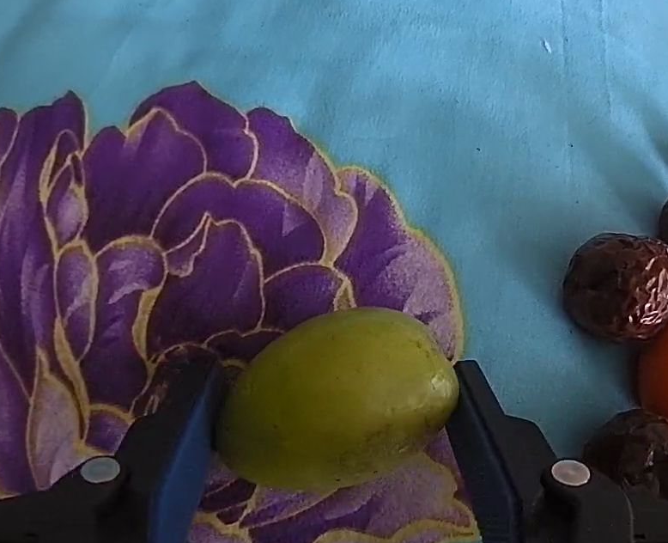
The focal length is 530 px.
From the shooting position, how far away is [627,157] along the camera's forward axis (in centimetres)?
17.7

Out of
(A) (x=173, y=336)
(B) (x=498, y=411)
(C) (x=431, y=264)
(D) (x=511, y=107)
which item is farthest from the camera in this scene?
(D) (x=511, y=107)

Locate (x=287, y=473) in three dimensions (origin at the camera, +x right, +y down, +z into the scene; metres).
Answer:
(-0.010, 0.042, 0.104)

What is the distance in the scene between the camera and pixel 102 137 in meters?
0.134

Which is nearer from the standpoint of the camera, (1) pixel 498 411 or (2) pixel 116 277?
(1) pixel 498 411

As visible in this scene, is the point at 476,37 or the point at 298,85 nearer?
the point at 298,85

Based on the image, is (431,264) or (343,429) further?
(431,264)

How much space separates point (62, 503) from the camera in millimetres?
68

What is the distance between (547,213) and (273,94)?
0.094 m

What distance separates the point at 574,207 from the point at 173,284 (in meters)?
0.127

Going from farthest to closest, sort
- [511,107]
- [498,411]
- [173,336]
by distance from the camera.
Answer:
[511,107] → [173,336] → [498,411]

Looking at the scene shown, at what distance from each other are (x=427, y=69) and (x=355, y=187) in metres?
0.057

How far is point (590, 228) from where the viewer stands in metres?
0.161

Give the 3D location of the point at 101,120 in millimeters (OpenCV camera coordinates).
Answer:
(-67, -42, 136)

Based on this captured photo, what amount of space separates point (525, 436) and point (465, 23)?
15.6 cm

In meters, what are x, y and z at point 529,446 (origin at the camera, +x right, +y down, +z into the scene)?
(0.035, 0.032, 0.088)

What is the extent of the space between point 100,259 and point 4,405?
44 mm

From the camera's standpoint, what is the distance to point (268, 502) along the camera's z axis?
115mm

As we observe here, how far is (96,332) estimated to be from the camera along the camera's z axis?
117 mm

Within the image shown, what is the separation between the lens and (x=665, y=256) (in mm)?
131

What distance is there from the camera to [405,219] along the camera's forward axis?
0.146 metres

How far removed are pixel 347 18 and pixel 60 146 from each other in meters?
0.106

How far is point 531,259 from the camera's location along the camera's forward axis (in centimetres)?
15.1
